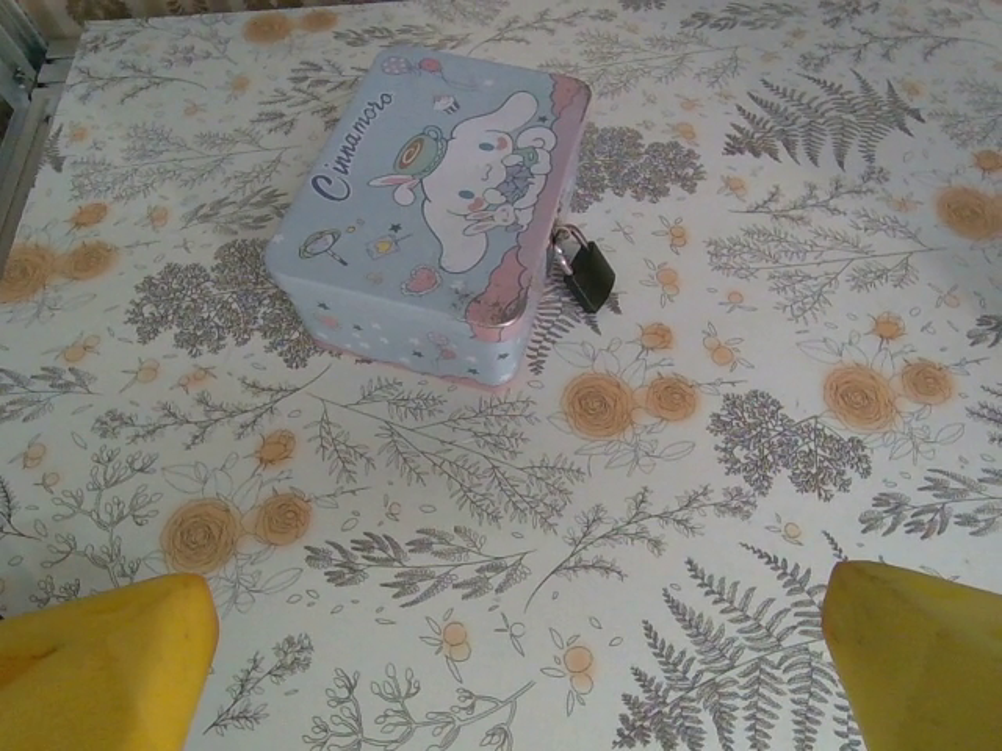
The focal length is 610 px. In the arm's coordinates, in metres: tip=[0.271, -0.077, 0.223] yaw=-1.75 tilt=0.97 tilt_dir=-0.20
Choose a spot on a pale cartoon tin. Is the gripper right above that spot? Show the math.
Pale cartoon tin: at (423, 204)
Where the gripper would land: (507, 678)
Error right in the image ≈ -0.040 m
Error up in the image ≈ 0.211 m
Image right, in the arm's axes = (cos(yaw), sin(yaw)) = (cos(-1.75), sin(-1.75)) = (-0.178, -0.984)
Image up, in the arm's axes = (-sin(yaw), cos(yaw)) = (0.984, -0.178)
Move = error right * image right + error up * image up = -0.040 * (-0.178, -0.984) + 0.211 * (0.984, -0.178) = (0.215, 0.002) m
Goal = tip + move = (0.271, -0.077) + (0.215, 0.002) = (0.486, -0.075) m
Length of the move = sqrt(0.215^2 + 0.002^2) = 0.215 m
Lined up (within 0.02 m)? 0.215 >= 0.02, so no
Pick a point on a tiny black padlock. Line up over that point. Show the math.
Tiny black padlock: at (587, 274)
Where the gripper would land: (507, 678)
Error right in the image ≈ 0.049 m
Error up in the image ≈ 0.209 m
Image right, in the arm's axes = (cos(yaw), sin(yaw)) = (cos(-1.75), sin(-1.75)) = (-0.178, -0.984)
Image up, in the arm's axes = (-sin(yaw), cos(yaw)) = (0.984, -0.178)
Move = error right * image right + error up * image up = 0.049 * (-0.178, -0.984) + 0.209 * (0.984, -0.178) = (0.197, -0.085) m
Goal = tip + move = (0.271, -0.077) + (0.197, -0.085) = (0.468, -0.162) m
Length of the move = sqrt(0.197^2 + (-0.085)^2) = 0.215 m
Lined up before moving (within 0.02 m)? 0.215 >= 0.02, so no
